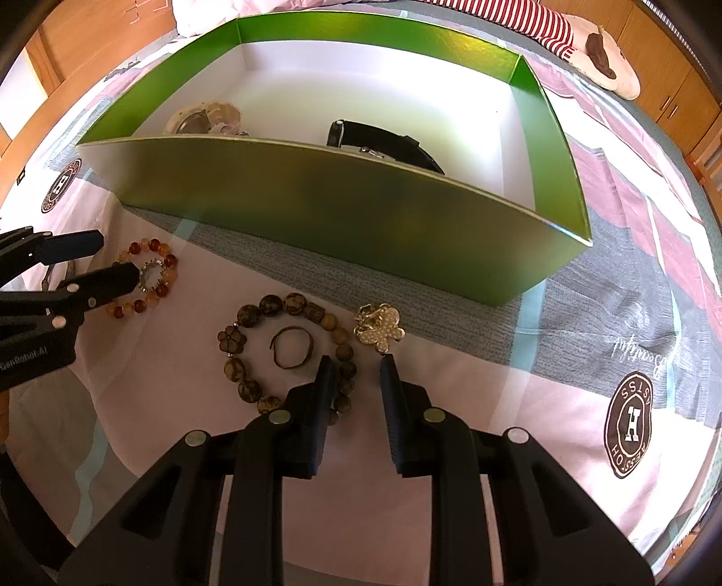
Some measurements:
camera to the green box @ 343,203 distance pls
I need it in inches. 3.8 in.
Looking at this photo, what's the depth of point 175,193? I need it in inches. 4.7 in.
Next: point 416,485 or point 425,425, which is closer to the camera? Point 425,425.
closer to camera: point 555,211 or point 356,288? Point 555,211.
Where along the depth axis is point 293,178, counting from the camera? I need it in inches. 3.5 in.
